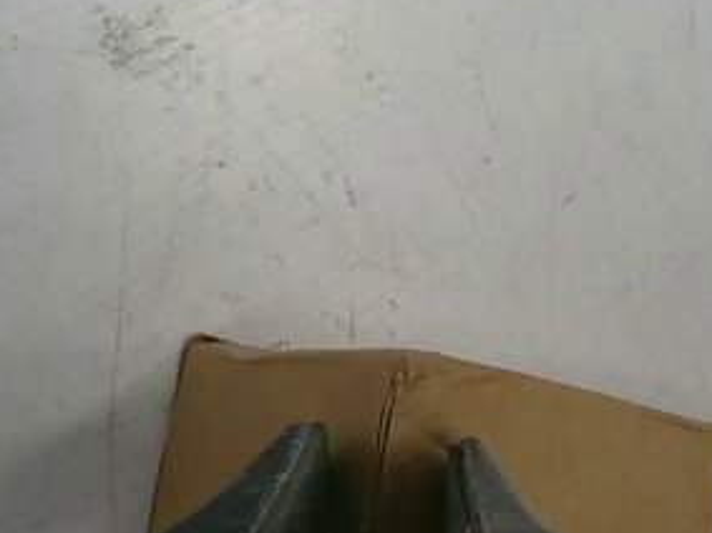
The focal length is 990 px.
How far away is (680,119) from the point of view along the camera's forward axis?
11.82 inches

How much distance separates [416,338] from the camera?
234mm

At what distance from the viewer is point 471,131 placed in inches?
9.74

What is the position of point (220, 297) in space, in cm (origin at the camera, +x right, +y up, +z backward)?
(-2.7, -0.7, -20.3)

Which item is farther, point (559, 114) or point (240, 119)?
point (559, 114)

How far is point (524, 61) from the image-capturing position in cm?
25.9

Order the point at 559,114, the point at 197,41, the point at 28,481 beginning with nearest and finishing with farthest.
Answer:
the point at 28,481 < the point at 197,41 < the point at 559,114

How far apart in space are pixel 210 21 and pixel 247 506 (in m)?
0.123

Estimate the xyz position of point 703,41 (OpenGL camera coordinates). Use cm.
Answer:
(10.9, 7.0, -30.8)

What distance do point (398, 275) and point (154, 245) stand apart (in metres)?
0.061

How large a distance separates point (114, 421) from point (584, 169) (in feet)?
0.489

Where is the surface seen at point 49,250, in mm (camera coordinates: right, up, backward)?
(-55, 3, -183)

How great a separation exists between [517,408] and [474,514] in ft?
0.221

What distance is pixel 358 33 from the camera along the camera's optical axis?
22.7cm

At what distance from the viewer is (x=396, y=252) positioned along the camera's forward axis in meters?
0.231

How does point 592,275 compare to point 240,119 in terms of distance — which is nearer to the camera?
point 240,119

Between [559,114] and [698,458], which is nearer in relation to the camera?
[698,458]

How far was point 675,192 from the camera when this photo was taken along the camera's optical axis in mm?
299

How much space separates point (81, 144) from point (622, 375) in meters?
0.167

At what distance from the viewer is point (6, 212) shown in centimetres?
17.8

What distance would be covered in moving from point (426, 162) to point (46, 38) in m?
0.091

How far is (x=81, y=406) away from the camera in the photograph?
185 millimetres

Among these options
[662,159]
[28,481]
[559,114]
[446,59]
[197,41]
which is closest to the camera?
[28,481]
